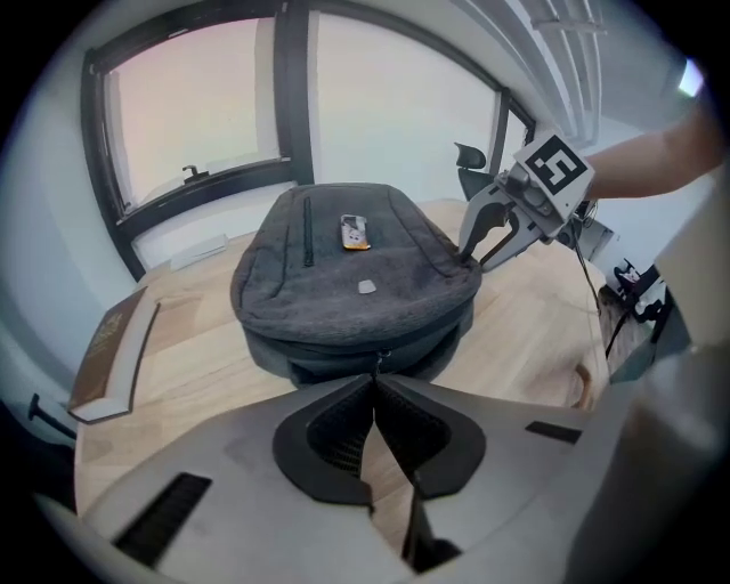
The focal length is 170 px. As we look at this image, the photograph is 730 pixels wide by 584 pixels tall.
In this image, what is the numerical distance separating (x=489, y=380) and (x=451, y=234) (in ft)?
1.156

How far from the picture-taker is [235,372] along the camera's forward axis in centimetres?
14.0

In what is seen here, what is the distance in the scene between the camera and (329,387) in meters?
0.087

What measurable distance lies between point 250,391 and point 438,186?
4.448 feet

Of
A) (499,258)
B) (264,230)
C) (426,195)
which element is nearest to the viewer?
(499,258)

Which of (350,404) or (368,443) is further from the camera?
(368,443)

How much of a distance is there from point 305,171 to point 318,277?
65.3cm

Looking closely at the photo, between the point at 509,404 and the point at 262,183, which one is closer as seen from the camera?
the point at 509,404

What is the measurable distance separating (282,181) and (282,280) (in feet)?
2.190

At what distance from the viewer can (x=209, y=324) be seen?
0.598 feet

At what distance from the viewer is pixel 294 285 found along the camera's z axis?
0.637 feet

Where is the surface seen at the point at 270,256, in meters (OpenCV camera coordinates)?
(-0.135, -0.050, 0.220)

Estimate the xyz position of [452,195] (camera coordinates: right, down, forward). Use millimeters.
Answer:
(642, -729, 1129)

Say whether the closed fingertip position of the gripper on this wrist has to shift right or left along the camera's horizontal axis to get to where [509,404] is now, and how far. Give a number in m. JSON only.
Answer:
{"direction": "right", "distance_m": 0.050}

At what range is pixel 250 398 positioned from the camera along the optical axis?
4.86 inches

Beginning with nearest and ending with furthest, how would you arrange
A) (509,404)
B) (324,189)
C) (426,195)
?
1. (509,404)
2. (324,189)
3. (426,195)

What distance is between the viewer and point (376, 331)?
12.8 centimetres

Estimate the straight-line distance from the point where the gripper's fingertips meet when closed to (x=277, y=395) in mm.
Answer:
98

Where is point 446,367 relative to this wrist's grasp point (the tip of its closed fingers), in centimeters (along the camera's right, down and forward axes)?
(6.9, 2.1, 4.0)

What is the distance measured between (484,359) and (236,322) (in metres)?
0.294

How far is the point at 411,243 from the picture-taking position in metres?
0.267

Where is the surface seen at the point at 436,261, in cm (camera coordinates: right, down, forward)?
(9.6, -4.2, 22.8)

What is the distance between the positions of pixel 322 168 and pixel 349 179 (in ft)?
0.496

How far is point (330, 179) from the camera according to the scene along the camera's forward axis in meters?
0.742

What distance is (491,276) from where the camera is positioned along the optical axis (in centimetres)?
26.2

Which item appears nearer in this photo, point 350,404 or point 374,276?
point 350,404

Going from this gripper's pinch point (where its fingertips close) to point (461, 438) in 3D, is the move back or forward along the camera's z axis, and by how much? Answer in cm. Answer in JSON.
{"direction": "back", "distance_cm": 6.9}
